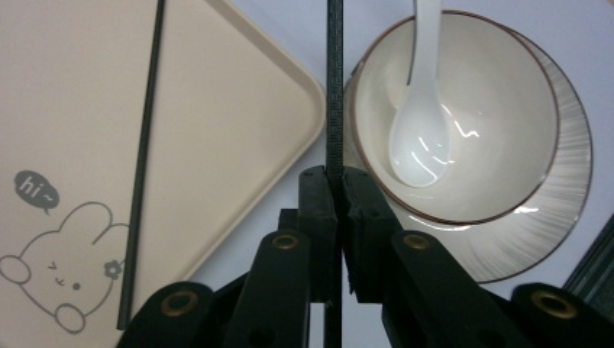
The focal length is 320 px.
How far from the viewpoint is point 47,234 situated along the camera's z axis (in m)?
0.204

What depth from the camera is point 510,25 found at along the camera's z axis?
25.4 cm

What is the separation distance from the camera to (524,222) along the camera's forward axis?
0.738 feet

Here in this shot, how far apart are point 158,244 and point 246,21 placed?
16.5 centimetres

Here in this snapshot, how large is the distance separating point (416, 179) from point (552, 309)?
0.155 m

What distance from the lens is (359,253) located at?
0.077 m

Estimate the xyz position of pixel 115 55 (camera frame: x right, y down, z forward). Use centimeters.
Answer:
(-13.4, -8.2, 21.8)

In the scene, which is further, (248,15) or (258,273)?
(248,15)

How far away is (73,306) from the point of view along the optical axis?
0.660ft

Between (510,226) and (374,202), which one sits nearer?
(374,202)

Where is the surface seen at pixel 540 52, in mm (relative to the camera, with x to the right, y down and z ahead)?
(164, -85, 219)

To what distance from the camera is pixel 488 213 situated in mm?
167

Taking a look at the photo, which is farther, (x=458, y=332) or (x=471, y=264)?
(x=471, y=264)

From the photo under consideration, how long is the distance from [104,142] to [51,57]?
0.230ft

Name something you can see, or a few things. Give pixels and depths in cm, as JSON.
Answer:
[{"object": "ribbed saucer", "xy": [568, 180], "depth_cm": 22.2}, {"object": "white spoon", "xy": [420, 137], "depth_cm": 20.3}, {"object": "bowl", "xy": [491, 145], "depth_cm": 20.3}]

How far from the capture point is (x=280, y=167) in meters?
0.221

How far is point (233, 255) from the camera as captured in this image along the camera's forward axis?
0.216 meters

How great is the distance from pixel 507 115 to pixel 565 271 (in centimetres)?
14.2
